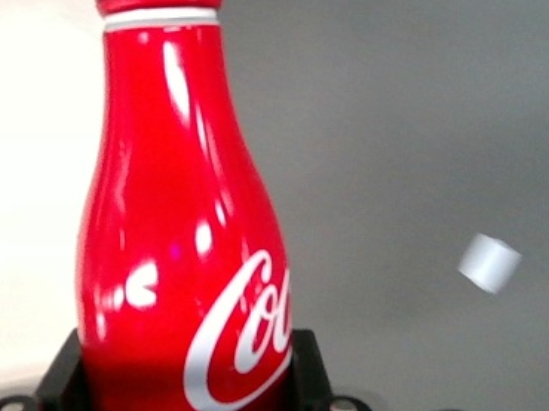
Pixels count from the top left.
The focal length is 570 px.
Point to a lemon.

I can't tell, because I don't see any lemon.

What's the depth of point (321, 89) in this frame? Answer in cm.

31.8 centimeters.

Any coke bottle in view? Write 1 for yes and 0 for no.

1

